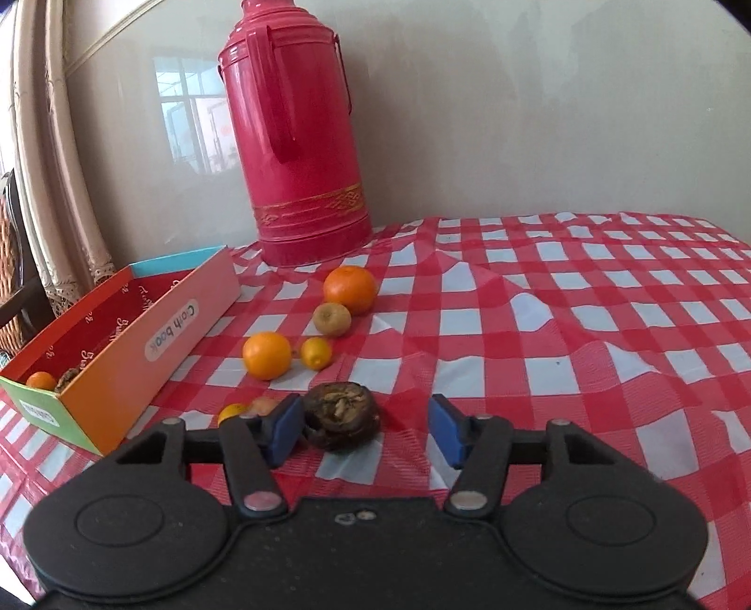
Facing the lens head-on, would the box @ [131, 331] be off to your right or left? Right
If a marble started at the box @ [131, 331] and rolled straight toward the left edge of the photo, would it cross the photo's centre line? No
